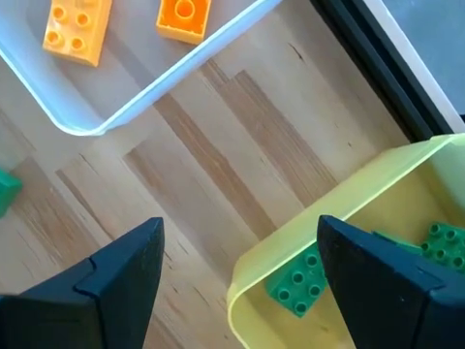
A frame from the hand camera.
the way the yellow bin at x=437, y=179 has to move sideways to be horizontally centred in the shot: left.
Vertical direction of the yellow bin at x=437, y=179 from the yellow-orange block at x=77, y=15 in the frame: down
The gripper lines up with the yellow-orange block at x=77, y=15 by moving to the left.
